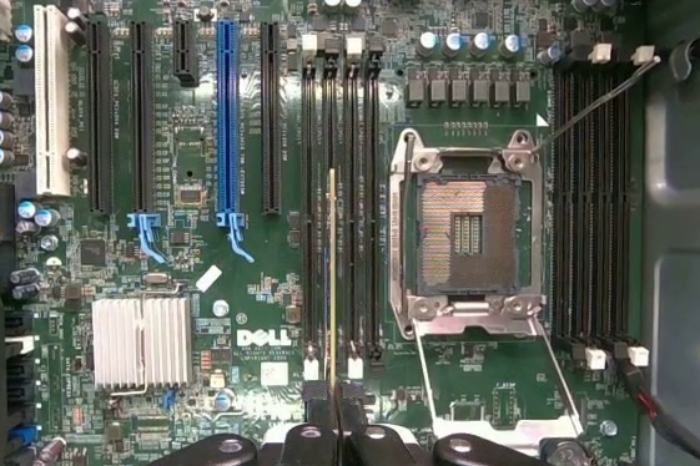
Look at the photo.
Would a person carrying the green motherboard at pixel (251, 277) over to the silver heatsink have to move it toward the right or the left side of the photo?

left

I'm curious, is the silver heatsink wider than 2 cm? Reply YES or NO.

YES

